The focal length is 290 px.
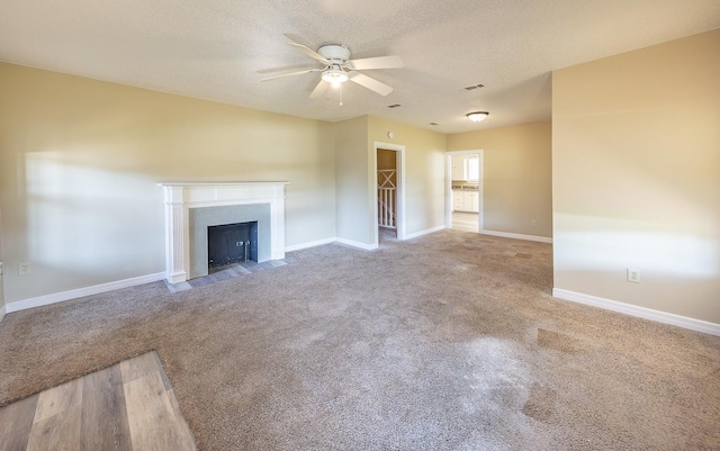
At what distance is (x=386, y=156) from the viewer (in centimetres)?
822

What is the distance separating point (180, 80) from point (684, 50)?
5014mm

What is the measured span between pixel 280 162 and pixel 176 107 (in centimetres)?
172

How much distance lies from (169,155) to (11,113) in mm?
1392

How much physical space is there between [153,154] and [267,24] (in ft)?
8.54

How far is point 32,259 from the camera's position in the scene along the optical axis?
10.3 ft

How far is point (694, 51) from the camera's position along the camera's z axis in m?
2.48

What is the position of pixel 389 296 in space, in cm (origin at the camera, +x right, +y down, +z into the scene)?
(34, 82, 337)

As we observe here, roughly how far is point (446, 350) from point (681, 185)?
256 cm

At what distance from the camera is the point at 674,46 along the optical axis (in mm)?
2557

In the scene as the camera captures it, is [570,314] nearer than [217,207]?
Yes

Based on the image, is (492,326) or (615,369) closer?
(615,369)

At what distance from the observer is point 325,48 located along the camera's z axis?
2.56 m

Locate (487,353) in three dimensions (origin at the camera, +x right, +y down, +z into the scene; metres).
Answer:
(0.97, 0.98, 2.23)

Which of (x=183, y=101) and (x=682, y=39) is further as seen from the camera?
(x=183, y=101)

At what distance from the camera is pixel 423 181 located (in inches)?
273

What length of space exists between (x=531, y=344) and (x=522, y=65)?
2.78 m

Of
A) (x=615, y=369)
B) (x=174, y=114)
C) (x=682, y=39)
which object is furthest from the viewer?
(x=174, y=114)

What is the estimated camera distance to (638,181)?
109 inches

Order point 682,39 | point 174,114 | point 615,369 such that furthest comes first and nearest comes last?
point 174,114 > point 682,39 > point 615,369

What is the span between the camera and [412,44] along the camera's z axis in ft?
8.63

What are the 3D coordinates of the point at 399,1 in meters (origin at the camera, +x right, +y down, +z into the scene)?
(0.27, -1.54, 2.02)

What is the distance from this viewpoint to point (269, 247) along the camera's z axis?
4.91m
